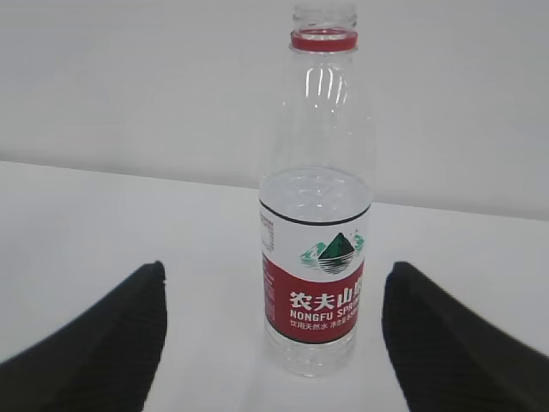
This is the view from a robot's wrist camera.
### What distance is the bottle at pixel (318, 202) from the camera at (inches)?
8.4 inches

### Measure how far the point at (521, 273) and the point at (401, 221) are from each other. (in inches)
4.7 inches

### How much greater is the camera distance to the point at (60, 139) than to the point at (234, 110) (inches)?
3.1 inches

### So how far away from us is the point at (401, 221) in this picture (inches)?
17.6 inches

### how far is the bottle at pixel (318, 202) from the point at (60, 139) in real life
(in inches)
18.5 inches

### Could you estimate how far the point at (376, 310) is from the camera (inches)?
13.2 inches

### Compared with the point at (277, 144), is the point at (377, 198) closer to the camera? (Y/N)
N

